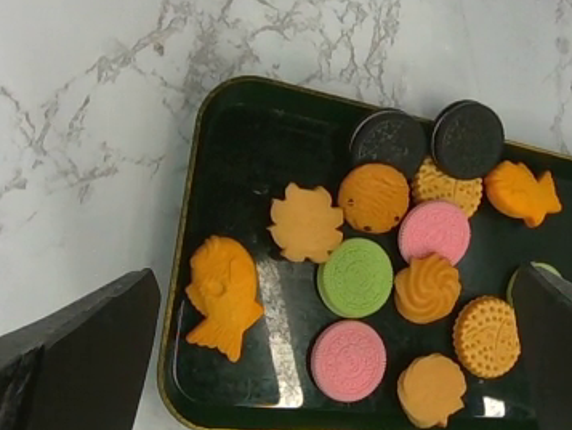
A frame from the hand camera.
If you read the photo like a line of Hebrew text, does the dark cookie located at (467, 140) come before or after the middle? before
Where would the dark cookie land, bottom or top, once the image is given a quarter-turn counterclockwise? top
